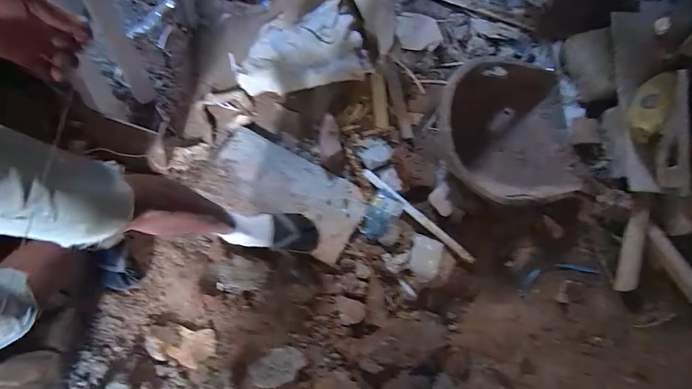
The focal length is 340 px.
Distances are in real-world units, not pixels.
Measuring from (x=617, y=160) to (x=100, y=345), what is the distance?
4.897 feet

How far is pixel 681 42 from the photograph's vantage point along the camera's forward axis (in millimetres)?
881

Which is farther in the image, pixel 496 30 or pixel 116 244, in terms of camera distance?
pixel 496 30

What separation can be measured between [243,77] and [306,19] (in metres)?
0.27

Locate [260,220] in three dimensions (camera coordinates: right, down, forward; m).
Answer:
(-0.223, 0.068, 0.895)

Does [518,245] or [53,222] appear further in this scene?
[518,245]

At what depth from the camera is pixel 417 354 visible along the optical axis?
0.87m

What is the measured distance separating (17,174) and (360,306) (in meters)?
0.77

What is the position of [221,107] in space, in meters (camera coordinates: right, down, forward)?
(-0.387, -0.269, 1.064)

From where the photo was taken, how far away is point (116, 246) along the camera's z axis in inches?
35.96

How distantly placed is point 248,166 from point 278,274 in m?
0.34

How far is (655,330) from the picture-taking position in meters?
0.91

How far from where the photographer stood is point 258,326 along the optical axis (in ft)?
3.10

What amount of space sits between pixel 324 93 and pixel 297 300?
0.61m

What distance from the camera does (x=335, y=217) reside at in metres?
1.01

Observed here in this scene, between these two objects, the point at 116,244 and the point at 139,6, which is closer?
the point at 116,244

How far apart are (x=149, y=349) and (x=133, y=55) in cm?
87.3

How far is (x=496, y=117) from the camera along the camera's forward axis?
1.02m

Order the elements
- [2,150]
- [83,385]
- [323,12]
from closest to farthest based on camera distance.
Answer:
[2,150] → [83,385] → [323,12]

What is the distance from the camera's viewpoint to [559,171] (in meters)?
0.96

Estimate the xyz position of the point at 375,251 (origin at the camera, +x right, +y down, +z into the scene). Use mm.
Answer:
(84, 165, 990)

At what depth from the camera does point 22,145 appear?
41.0cm

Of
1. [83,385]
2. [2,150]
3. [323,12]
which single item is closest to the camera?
[2,150]
